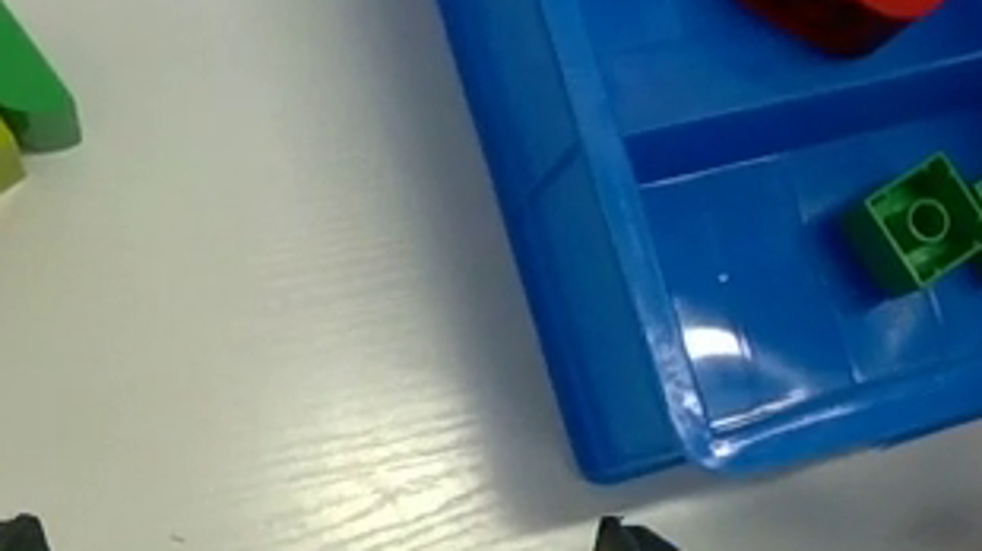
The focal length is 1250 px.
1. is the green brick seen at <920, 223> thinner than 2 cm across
no
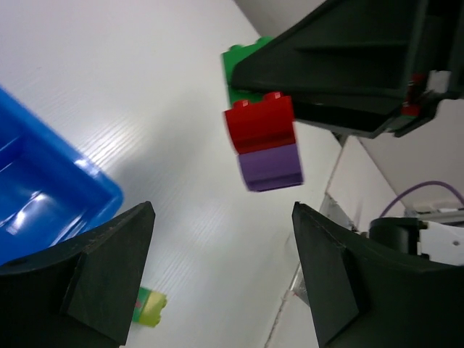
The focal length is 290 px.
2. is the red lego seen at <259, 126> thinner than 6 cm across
yes
